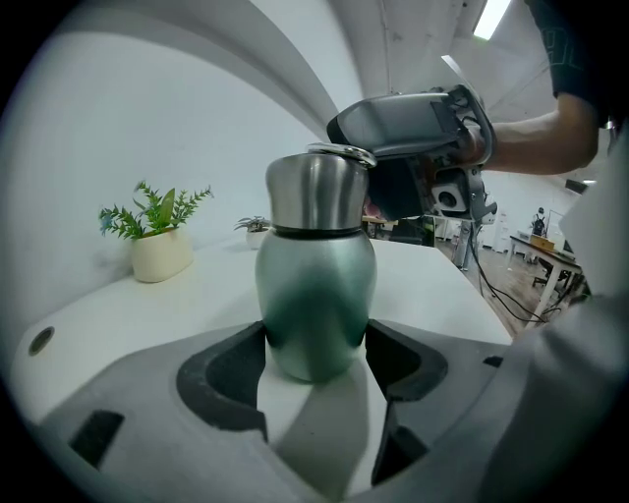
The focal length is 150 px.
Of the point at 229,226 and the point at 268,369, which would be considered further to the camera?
the point at 229,226

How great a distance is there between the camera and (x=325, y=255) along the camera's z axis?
5.7 cm

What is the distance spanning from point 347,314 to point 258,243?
310 millimetres

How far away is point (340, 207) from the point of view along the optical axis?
0.185ft

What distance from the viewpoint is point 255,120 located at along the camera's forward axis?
428 mm

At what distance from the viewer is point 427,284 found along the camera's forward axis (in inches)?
7.99

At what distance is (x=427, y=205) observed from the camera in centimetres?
12.8

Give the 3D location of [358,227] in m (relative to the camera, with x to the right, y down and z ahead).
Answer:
(0.020, -0.010, 0.065)

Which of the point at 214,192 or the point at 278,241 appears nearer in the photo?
the point at 278,241

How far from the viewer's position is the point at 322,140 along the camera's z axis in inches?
39.52

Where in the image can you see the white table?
(119, 305)

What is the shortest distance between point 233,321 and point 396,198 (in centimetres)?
20.7

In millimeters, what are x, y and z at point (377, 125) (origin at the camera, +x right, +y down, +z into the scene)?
(25, -48, 45)

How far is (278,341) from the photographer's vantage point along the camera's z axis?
71 mm

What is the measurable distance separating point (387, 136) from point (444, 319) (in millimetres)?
196

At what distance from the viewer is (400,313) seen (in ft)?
0.490

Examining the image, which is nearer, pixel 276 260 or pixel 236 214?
pixel 276 260

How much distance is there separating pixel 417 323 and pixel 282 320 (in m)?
0.152
